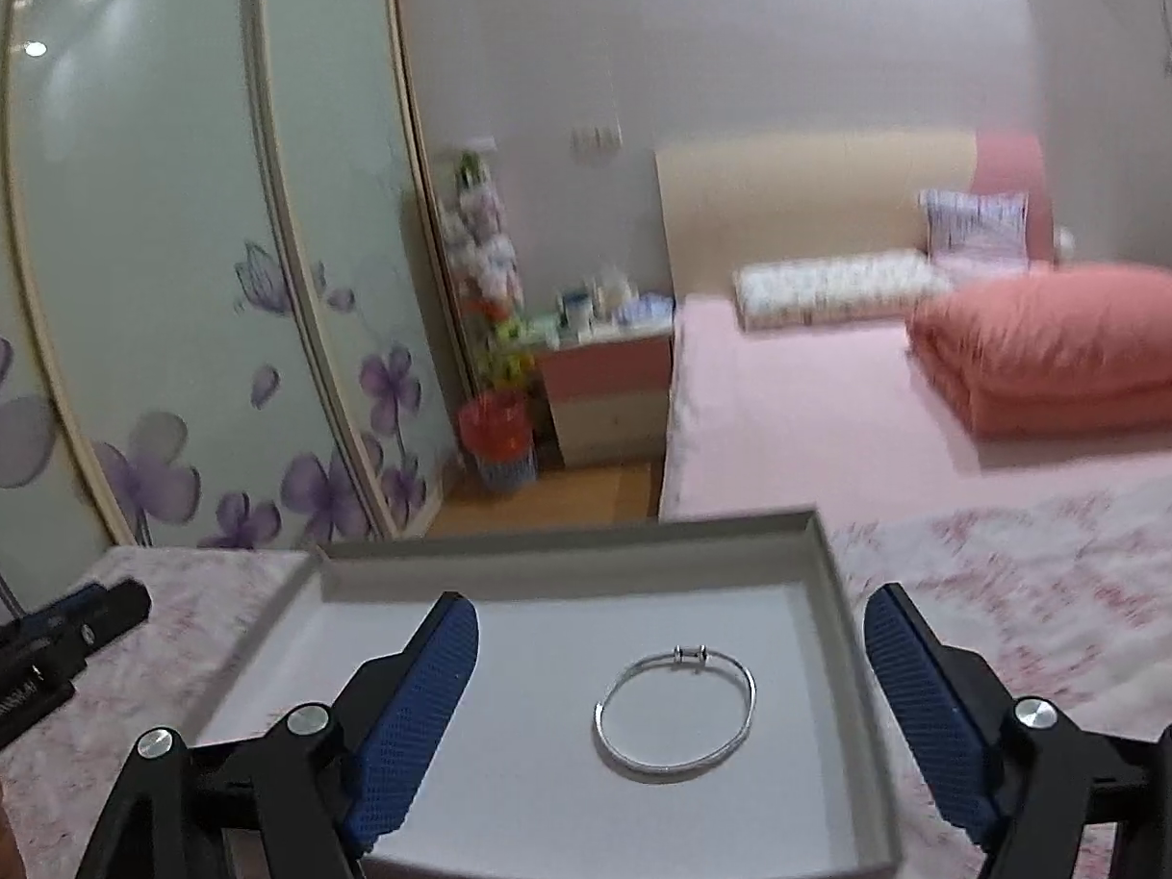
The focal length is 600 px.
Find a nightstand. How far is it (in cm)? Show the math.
Pixel: (606, 385)
Endpoints: (602, 333), (619, 460)
Apparent size = √((619 - 602)² + (460 - 333)²) = 128 px
Real size ≈ 45.4 cm
Distance from the camera = focal length × real size / apparent size = 600 × 45.4 / 128 = 212.8 cm
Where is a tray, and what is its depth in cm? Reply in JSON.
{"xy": [521, 801], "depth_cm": 21.7}
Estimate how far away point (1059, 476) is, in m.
0.89
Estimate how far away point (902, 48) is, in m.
1.74
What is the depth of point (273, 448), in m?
1.22
